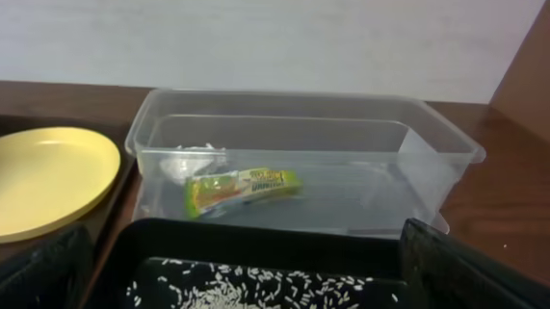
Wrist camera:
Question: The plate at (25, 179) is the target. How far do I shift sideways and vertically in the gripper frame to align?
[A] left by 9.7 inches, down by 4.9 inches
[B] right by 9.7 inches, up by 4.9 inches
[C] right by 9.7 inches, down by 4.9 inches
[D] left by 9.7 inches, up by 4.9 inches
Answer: [A]

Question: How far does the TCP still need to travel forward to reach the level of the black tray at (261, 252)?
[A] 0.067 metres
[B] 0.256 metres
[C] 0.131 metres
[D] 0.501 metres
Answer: [C]

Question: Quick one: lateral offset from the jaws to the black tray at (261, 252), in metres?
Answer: Right by 0.019 metres

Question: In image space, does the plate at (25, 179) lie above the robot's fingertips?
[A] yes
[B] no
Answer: [A]

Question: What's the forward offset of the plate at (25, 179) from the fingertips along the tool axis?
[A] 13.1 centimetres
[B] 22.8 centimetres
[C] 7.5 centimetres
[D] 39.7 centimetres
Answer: [B]

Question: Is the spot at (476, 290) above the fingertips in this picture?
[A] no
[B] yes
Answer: [A]

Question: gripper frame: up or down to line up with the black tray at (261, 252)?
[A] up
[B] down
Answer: [B]

